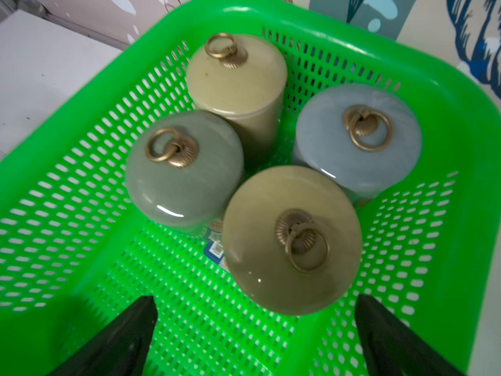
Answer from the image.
side-to-side offset of the grey-blue tea canister at (358, 141) from fingertips -> Right: 63mm.
side-to-side offset of the green basket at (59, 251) from fingertips -> Left: 161mm.
I'd like to know the vertical offset, gripper frame, from my fingers' line to the grey-blue tea canister at (358, 141). -> Up: 53mm.
Moving forward 39mm along where it's aimed, does the hand stay short of the grey-blue tea canister at (358, 141)? -> Yes.
how far is the green basket in front of gripper along the direction its pointing -> 68mm.
